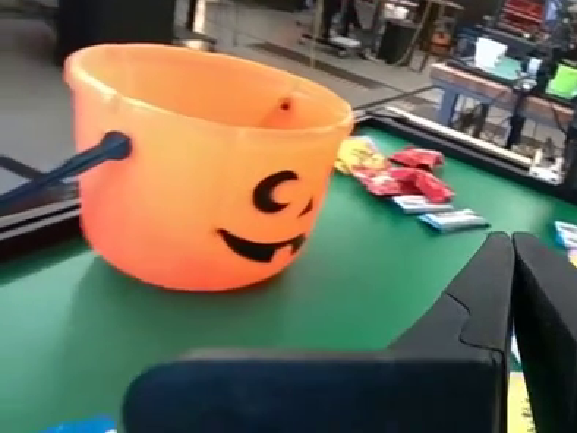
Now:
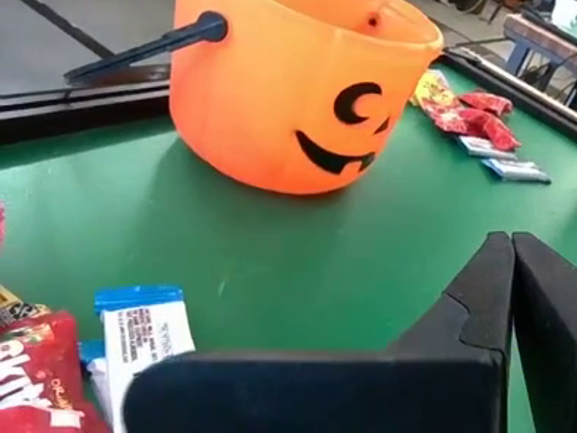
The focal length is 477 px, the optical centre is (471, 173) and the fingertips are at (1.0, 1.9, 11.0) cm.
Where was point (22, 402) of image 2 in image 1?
out of view
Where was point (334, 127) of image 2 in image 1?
[256, 219]
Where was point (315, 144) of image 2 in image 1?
[240, 238]
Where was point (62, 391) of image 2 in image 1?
out of view
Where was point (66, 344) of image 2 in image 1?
out of view
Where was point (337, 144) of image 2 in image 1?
[263, 233]
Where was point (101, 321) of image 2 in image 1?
out of view
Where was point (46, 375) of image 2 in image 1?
out of view
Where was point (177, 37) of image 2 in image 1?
[81, 161]
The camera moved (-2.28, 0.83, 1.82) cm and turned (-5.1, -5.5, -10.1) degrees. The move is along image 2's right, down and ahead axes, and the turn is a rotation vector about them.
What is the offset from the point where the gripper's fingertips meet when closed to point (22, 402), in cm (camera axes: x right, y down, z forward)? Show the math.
Match in image 1: out of view, so can't triangulate
Depth ≈ 16.1 cm
Right of the camera ≈ -15.3 cm
Down from the camera ≈ 7.8 cm
Offset = (right, down, depth) − fingertips = (-15.3, 7.8, 16.1) − (1.0, 1.9, 11.0) = (-16.3, 5.9, 5.1) cm
Between the fingers? no
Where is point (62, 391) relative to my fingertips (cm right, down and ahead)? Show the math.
Match in image 1: out of view, so can't triangulate
Depth ≈ 17.4 cm
Right of the camera ≈ -15.2 cm
Down from the camera ≈ 8.1 cm
Offset = (right, down, depth) − fingertips = (-15.2, 8.1, 17.4) − (1.0, 1.9, 11.0) = (-16.2, 6.2, 6.4) cm
Between the fingers? no
